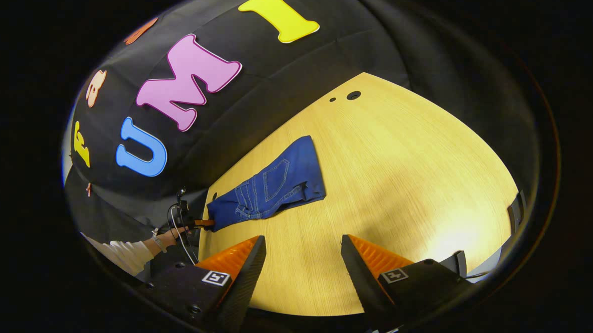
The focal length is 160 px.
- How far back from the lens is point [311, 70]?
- Point [311, 70] appears at a camera distance of 50.9cm.
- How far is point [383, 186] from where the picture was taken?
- From the viewpoint of this photo, point [383, 186] is 27.4cm away.
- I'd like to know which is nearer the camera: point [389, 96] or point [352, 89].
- Of the two, point [389, 96] and point [352, 89], the one nearest the camera is point [389, 96].
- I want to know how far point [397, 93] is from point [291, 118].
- The vector from point [397, 93] to point [291, 118] has a length of 44.4cm.
